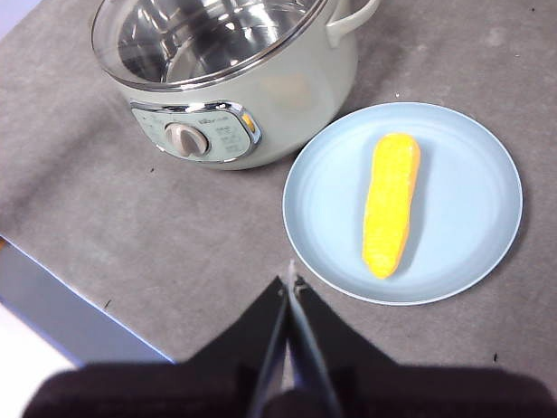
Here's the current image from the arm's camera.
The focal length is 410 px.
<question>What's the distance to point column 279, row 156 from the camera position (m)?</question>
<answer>0.41 metres</answer>
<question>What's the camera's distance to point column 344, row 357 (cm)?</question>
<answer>8 centimetres</answer>
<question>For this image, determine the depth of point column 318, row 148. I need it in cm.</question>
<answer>41 centimetres</answer>
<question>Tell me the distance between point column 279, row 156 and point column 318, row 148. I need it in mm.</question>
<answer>40 millimetres</answer>
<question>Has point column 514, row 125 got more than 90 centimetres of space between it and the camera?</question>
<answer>Nope</answer>
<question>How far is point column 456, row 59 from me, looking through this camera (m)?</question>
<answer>0.43 metres</answer>
